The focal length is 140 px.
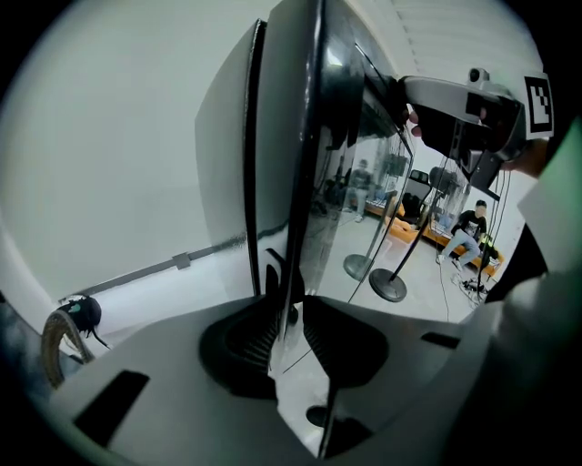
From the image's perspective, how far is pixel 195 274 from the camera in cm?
59.7

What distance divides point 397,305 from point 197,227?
1.55 metres

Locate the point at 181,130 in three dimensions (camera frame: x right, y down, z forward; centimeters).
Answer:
(-40.2, -37.0, 35.5)

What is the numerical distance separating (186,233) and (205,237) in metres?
0.09

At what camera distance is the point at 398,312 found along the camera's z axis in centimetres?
86.0

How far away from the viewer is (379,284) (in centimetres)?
105.4

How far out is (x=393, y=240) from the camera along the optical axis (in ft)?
4.77

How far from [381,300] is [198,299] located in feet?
4.16

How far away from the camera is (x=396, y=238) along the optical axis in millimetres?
1492

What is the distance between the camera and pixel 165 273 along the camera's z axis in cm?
53.8

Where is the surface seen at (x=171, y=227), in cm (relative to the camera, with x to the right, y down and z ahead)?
(-52.8, -1.4, 49.5)

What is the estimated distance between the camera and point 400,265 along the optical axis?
98.9 cm

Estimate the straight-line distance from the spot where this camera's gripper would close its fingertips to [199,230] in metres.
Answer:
0.66

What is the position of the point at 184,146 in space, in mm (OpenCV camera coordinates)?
(-402, -321, 391)

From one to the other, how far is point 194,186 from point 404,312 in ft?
5.45

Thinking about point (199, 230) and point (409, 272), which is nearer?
point (199, 230)

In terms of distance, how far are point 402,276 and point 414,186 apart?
4.698ft

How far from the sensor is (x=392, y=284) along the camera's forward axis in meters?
1.05

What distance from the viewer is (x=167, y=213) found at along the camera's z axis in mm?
460

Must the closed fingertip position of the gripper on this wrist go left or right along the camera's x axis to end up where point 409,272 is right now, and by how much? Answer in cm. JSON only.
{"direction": "right", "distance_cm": 136.4}

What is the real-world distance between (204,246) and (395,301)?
1486 mm
